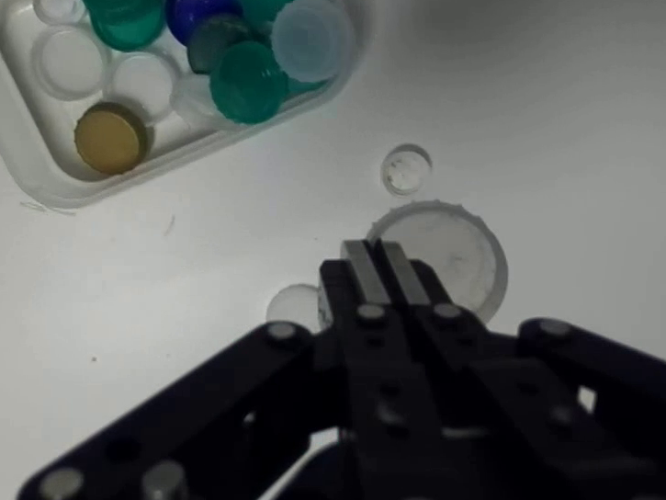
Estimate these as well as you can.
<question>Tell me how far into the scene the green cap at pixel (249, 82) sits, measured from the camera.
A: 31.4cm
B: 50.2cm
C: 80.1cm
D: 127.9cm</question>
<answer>A</answer>
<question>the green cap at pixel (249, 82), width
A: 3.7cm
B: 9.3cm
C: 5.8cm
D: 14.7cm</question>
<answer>A</answer>
